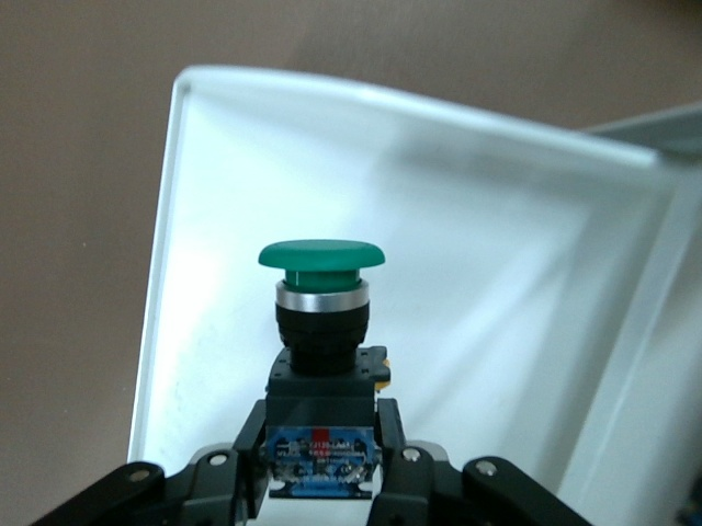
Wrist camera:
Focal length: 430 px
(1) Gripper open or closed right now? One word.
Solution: Closed
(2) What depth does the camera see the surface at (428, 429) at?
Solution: approximately 0.240 m
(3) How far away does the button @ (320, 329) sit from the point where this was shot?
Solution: approximately 0.125 m
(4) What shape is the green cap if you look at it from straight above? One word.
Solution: Round
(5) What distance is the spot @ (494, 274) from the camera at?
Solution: approximately 0.221 m
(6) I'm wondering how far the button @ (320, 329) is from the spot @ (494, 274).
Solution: approximately 0.128 m
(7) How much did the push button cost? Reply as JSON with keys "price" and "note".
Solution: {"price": null, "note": "can't tell the price from the photo"}
